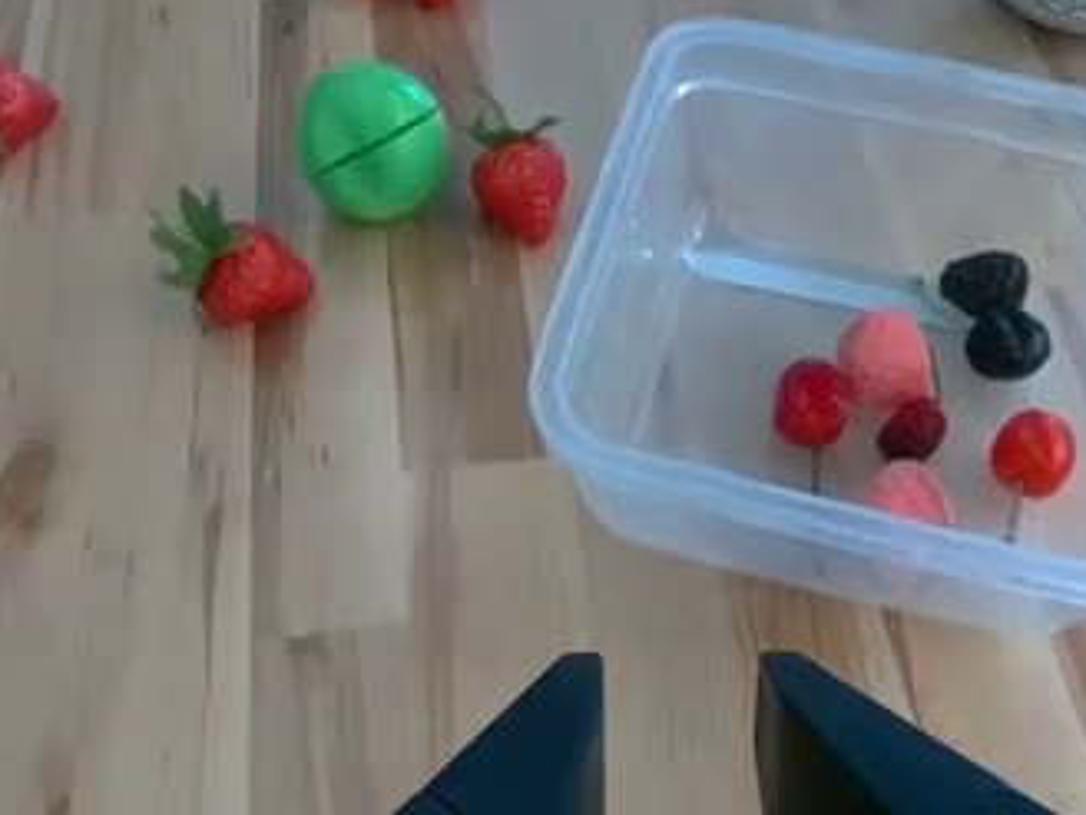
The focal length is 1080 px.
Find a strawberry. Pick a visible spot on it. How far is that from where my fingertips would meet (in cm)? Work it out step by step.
Where the fingertips would meet: pixel (694, 700), depth: about 10.9 cm
Strawberry: pixel (253, 279), depth: about 32.9 cm
Forward = object depth - fingertip depth = 32.9 - 10.9 = 22.0 cm
Right of the fingertips: about -11.3 cm
Down from the fingertips: about -9.1 cm
Total distance = sqrt(forward^2 + right^2 + down^2) = sqrt(22.0^2 + (-11.3)^2 + (-9.1)^2) = 26.4 cm
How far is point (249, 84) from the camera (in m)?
0.398
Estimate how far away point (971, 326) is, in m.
0.357
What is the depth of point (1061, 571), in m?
0.253
